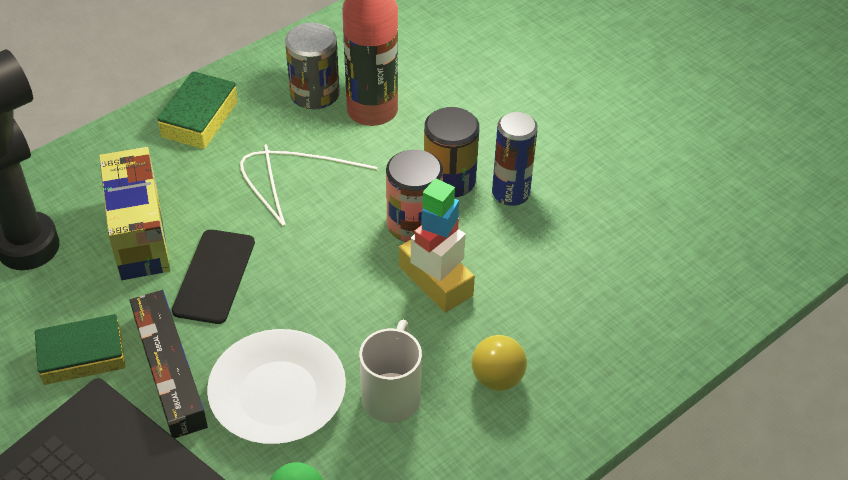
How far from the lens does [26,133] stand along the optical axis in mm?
2899

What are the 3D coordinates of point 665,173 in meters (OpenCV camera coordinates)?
(0.342, -0.094, 1.722)

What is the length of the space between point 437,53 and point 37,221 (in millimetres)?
664

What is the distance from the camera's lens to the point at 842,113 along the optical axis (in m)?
1.81

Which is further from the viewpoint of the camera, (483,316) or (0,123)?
(483,316)

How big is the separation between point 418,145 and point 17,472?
0.71 m

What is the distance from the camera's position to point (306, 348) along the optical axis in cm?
149.5

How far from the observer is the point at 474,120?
5.341 ft

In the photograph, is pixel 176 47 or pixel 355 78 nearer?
pixel 355 78

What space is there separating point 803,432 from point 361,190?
3.831ft

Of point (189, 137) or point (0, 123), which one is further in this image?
point (189, 137)

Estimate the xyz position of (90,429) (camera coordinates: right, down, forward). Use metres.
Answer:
(-0.389, 0.221, 1.417)

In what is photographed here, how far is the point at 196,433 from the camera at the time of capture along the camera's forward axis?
1430 millimetres

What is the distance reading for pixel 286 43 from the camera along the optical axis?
1.73m

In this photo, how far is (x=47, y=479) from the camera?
4.502ft

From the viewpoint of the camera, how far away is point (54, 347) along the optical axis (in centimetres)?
147.0

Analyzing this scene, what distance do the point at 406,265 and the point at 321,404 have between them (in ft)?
0.76
